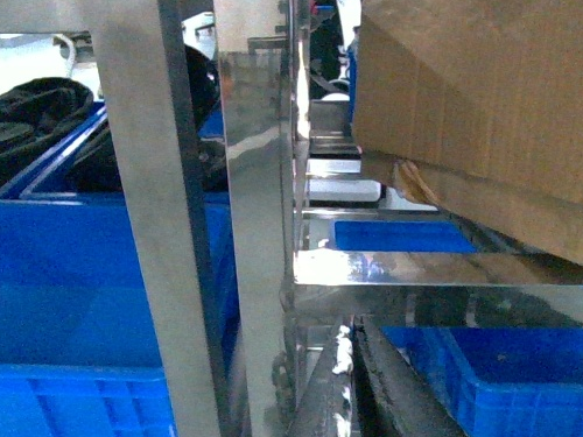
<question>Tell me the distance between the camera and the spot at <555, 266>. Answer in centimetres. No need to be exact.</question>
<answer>31</answer>
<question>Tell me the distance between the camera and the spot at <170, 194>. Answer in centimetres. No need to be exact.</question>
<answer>27</answer>
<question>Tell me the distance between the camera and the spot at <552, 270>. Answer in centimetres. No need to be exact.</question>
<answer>31</answer>
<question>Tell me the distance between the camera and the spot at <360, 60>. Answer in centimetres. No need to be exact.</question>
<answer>50</answer>
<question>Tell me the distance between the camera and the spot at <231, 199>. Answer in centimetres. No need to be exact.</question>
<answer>28</answer>
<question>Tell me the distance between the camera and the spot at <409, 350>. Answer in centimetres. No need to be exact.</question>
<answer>84</answer>
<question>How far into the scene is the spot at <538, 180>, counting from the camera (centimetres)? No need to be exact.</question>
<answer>29</answer>
